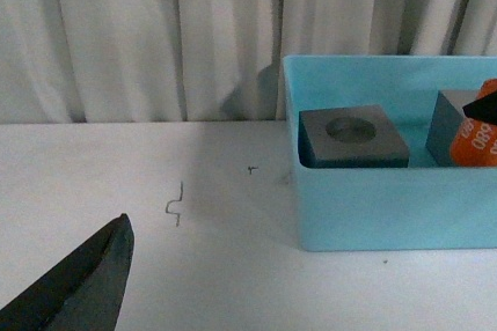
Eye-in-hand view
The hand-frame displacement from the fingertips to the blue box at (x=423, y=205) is 0.12 m right, 0.19 m down and 0.23 m forward.
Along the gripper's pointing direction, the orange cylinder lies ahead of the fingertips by 0.29 m.
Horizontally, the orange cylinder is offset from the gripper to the right.
